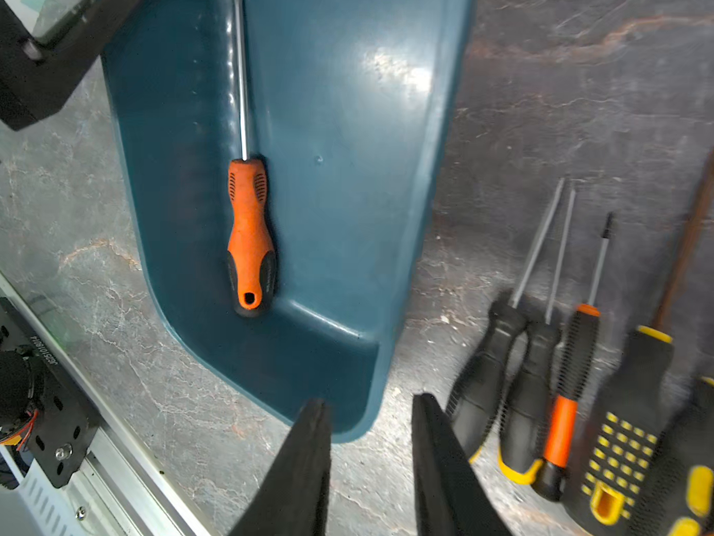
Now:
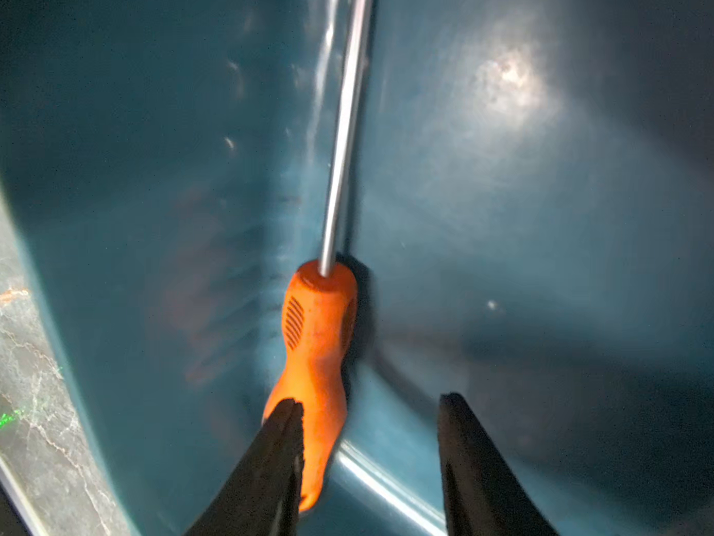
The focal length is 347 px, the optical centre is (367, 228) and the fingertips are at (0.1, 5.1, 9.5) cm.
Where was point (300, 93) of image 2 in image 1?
[224, 76]
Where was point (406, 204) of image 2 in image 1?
[279, 117]
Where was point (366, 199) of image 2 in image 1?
[261, 122]
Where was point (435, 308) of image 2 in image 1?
[294, 171]
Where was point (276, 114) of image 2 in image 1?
[211, 88]
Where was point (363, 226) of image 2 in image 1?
[262, 136]
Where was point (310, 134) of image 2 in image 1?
[231, 94]
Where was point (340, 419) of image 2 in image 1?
[266, 246]
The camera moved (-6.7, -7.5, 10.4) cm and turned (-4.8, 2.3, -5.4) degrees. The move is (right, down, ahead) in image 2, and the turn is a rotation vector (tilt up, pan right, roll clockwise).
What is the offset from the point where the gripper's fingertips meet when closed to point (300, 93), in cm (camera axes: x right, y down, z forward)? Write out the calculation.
In image 1: (224, 76)
Lens distortion: small
Without the rotation = (224, 76) rotated by (4.8, -2.3, 5.4) degrees = (218, 22)
Shift in x = 218 − 300 = -82 px
Pixels from centre = 218 − 367 = -149 px
Depth = (focal length × move right − pixels from centre × move ahead) ÷ shift = (347 × (-6.7) − (-149) × 10.4) ÷ (-82) = (-2324.9 − (-1549.6)) ÷ (-82) = -775.3 ÷ (-82) = 9.5 cm
Right of the camera ≈ -1.8 cm
Down from the camera ≈ -3.4 cm
Offset = (right, down, depth) − fingertips = (-1.8, -3.4, 9.5) − (0.1, 5.1, 9.5) = (-1.9, -8.5, 0.0) cm
Is that point where the fingertips would close? no
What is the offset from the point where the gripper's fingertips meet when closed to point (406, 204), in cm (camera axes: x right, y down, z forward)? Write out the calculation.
In image 1: (279, 117)
Lens distortion: small
Without the rotation = (279, 117) rotated by (4.8, -2.3, 5.4) degrees = (274, 74)
Shift in x = 274 − 406 = -132 px
Pixels from centre = 274 − 367 = -93 px
Depth = (focal length × move right − pixels from centre × move ahead) ÷ shift = (347 × (-6.7) − (-93) × 10.4) ÷ (-132) = (-2324.9 − (-967.2)) ÷ (-132) = -1357.7 ÷ (-132) = 10.3 cm
Right of the camera = (x − centre x) × depth ÷ focal length = (406 − 367) × 10.3 ÷ 347 = 1.2 cm
Down from the camera = (y − centre y) × depth ÷ focal length = (204 − 228) × 10.3 ÷ 347 = -0.7 cm
Offset = (right, down, depth) − fingertips = (1.2, -0.7, 10.3) − (0.1, 5.1, 9.5) = (1.1, -5.8, 0.8) cm
Is that point where the fingertips would close? no
